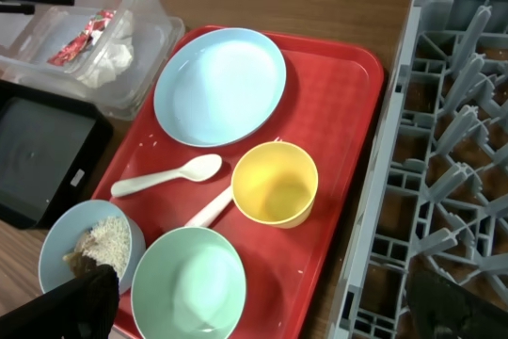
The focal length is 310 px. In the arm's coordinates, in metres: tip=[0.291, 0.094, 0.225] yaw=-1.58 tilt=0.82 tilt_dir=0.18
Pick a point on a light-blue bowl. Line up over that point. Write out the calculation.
Light-blue bowl: at (78, 220)
Where the gripper would land: (309, 287)
Error right in the image ≈ -0.270 m
Error up in the image ≈ 0.071 m
Image right, in the arm's axes = (cos(yaw), sin(yaw)) = (cos(-1.58), sin(-1.58)) = (-0.009, -1.000)
Image up, in the arm's axes = (-sin(yaw), cos(yaw)) = (1.000, -0.009)
Move = error right * image right + error up * image up = -0.270 * (-0.009, -1.000) + 0.071 * (1.000, -0.009) = (0.073, 0.269) m
Goal = tip + move = (0.291, 0.094) + (0.073, 0.269) = (0.364, 0.363) m
Distance to move = sqrt(0.073^2 + 0.269^2) = 0.279 m
Lined up before moving (within 0.02 m)? 0.279 >= 0.02, so no
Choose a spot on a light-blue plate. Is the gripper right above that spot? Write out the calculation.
Light-blue plate: at (222, 79)
Where the gripper would land: (309, 287)
Error right in the image ≈ -0.107 m
Error up in the image ≈ 0.268 m
Image right, in the arm's axes = (cos(yaw), sin(yaw)) = (cos(-1.58), sin(-1.58)) = (-0.009, -1.000)
Image up, in the arm's axes = (-sin(yaw), cos(yaw)) = (1.000, -0.009)
Move = error right * image right + error up * image up = -0.107 * (-0.009, -1.000) + 0.268 * (1.000, -0.009) = (0.269, 0.105) m
Goal = tip + move = (0.291, 0.094) + (0.269, 0.105) = (0.560, 0.199) m
Distance to move = sqrt(0.269^2 + 0.105^2) = 0.289 m
Lined up (within 0.02 m)? 0.289 >= 0.02, so no
